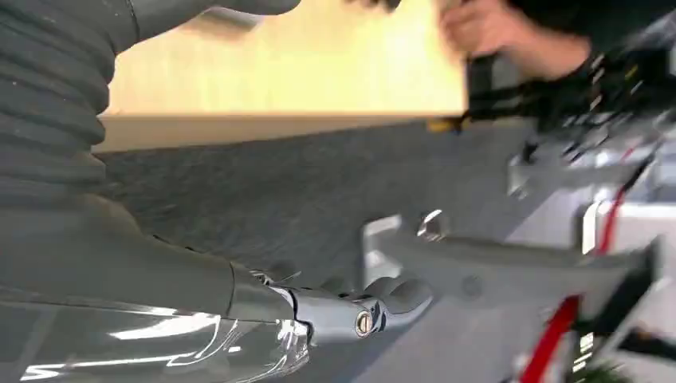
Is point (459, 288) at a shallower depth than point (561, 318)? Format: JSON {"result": false}
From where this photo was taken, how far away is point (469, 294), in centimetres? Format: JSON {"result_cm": 118}
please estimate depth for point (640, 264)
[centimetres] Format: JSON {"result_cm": 92}
